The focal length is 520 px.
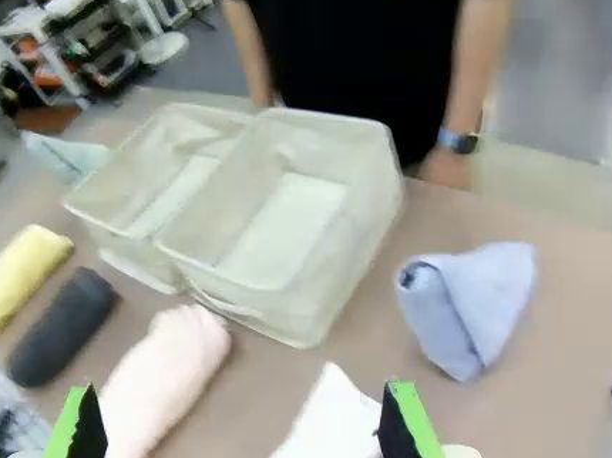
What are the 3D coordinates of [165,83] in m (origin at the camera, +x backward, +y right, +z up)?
(-3.039, -0.850, 0.909)

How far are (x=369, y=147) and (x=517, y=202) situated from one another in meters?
1.31

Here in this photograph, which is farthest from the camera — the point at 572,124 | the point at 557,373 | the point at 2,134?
the point at 2,134

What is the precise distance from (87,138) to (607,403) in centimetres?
115.1

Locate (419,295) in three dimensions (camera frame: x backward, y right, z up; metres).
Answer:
(-0.453, 0.101, -0.058)

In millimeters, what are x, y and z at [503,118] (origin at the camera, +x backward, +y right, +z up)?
(-2114, 861, 476)

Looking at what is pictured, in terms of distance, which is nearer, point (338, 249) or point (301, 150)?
point (338, 249)

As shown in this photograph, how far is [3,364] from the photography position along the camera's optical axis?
2.471 feet

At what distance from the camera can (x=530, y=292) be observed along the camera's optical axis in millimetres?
607

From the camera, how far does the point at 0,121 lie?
348.2 cm

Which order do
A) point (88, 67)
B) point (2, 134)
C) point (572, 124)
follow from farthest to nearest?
point (2, 134) > point (88, 67) > point (572, 124)

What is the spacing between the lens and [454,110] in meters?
0.75

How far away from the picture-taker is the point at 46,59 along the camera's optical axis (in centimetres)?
291.4

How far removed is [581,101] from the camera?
207.2 centimetres

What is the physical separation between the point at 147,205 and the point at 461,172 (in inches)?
21.40

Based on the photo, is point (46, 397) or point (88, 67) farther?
point (88, 67)

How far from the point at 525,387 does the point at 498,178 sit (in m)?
1.51

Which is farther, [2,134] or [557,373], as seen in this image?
[2,134]

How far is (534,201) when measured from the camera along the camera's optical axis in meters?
1.81

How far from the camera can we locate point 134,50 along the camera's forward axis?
3.17 meters

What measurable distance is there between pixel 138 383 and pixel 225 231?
0.904 ft

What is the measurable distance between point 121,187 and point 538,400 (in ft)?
2.36

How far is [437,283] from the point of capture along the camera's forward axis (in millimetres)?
460
